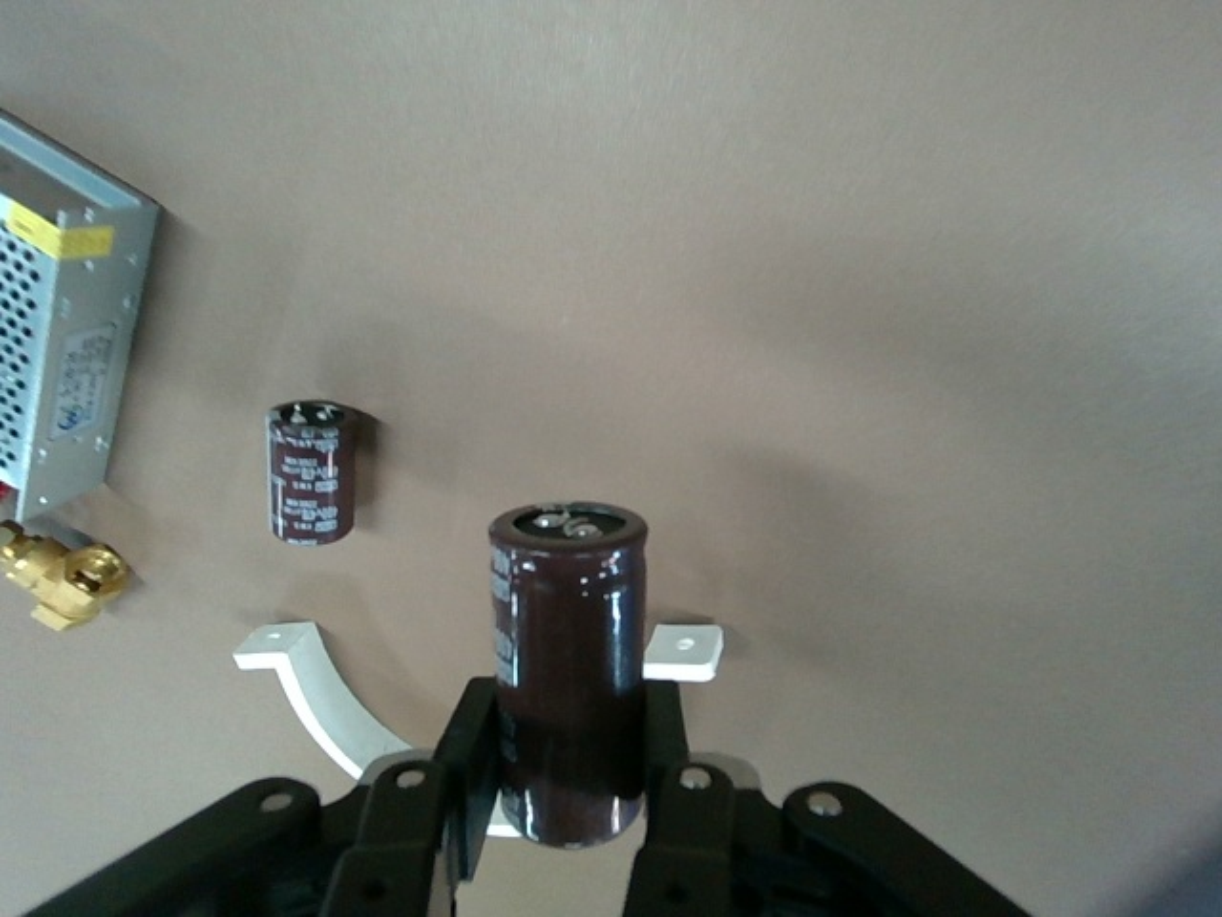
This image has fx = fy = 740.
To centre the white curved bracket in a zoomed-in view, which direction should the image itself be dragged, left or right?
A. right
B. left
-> A
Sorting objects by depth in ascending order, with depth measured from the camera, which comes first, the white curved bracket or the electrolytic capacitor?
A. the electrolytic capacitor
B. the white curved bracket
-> A
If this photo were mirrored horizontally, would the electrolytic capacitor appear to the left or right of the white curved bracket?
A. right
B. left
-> B
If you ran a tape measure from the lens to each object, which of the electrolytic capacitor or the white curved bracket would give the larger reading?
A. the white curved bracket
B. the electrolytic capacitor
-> A
